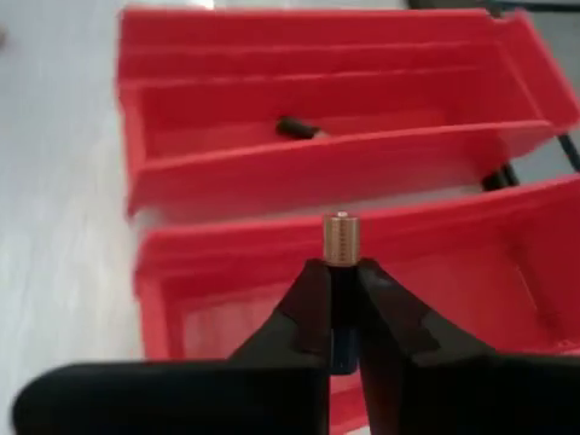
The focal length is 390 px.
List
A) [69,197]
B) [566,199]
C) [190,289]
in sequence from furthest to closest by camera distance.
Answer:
1. [69,197]
2. [566,199]
3. [190,289]

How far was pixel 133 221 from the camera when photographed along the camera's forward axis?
276 mm

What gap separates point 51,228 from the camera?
0.265 metres

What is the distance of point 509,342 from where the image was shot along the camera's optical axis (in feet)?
0.915

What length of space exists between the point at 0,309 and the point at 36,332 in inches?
1.06

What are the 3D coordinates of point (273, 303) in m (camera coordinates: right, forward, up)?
(-0.011, 0.265, -0.058)

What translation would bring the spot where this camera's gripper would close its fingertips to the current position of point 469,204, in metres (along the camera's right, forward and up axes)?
(0.084, 0.100, 0.025)

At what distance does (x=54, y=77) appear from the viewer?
315 mm

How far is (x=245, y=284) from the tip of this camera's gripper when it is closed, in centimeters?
15.2

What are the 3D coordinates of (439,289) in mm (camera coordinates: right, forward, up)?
(112, 289, -54)

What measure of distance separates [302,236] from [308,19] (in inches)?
5.63

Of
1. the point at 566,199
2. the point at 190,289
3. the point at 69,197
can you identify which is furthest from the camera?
the point at 69,197

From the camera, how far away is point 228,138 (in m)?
0.312

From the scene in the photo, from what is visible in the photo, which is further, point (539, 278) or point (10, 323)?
point (539, 278)

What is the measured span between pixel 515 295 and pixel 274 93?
0.241 m

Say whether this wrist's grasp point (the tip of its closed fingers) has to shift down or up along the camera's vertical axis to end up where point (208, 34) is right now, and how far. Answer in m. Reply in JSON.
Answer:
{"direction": "up", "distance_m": 0.130}

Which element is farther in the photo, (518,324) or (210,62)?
(518,324)

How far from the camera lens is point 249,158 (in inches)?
7.73

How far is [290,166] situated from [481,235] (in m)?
0.157

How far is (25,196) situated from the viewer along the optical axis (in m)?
0.272

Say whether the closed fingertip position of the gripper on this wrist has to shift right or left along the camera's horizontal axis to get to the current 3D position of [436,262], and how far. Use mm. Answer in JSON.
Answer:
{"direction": "right", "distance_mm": 99}

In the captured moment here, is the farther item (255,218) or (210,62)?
(255,218)

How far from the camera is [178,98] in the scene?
277 mm

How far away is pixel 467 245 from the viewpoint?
0.976ft

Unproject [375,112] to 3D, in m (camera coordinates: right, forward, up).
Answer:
(0.075, 0.342, 0.092)

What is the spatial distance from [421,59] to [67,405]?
1.050 feet

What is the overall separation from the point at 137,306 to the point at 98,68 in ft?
0.670
